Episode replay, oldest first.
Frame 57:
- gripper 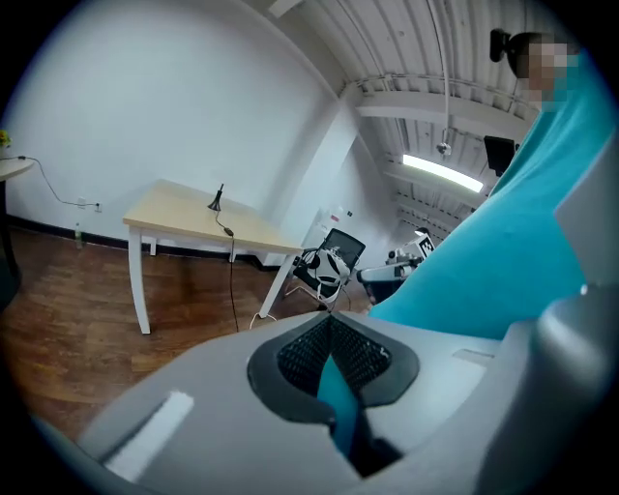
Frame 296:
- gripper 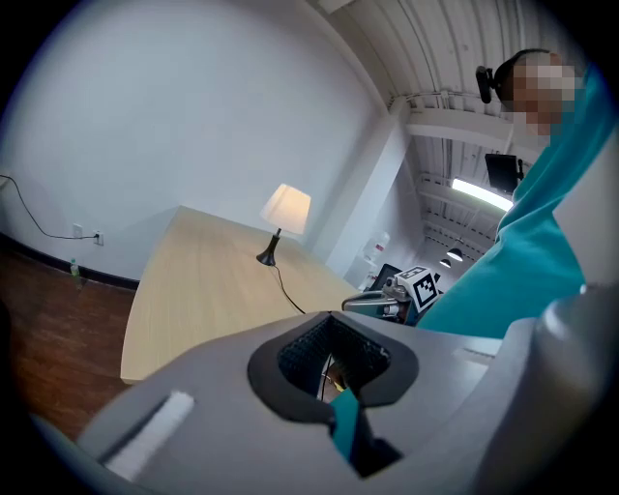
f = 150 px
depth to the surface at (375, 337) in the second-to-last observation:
6.1 cm
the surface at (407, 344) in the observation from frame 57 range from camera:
5.3 cm
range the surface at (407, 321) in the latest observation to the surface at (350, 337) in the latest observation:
27.0 cm
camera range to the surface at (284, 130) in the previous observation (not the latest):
148.2 cm
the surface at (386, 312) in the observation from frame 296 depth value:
26.2 cm
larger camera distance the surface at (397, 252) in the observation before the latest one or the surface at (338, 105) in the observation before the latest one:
the surface at (338, 105) in the observation before the latest one
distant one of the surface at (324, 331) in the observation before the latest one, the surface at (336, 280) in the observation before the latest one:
the surface at (336, 280) in the observation before the latest one
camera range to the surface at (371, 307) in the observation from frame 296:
27.2 cm
